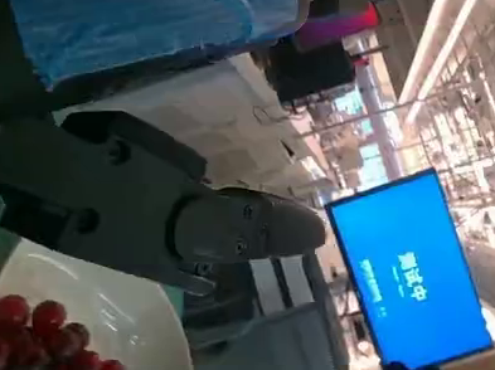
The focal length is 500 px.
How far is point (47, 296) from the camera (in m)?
0.33
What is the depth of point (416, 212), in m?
1.42
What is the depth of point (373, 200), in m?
1.43
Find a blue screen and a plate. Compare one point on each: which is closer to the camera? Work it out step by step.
Blue screen: pixel (408, 268), depth ≈ 141.0 cm
Plate: pixel (151, 332), depth ≈ 40.9 cm
Depths: 40.9 < 141.0
Answer: plate
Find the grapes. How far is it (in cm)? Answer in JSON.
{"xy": [51, 356], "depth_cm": 25.8}
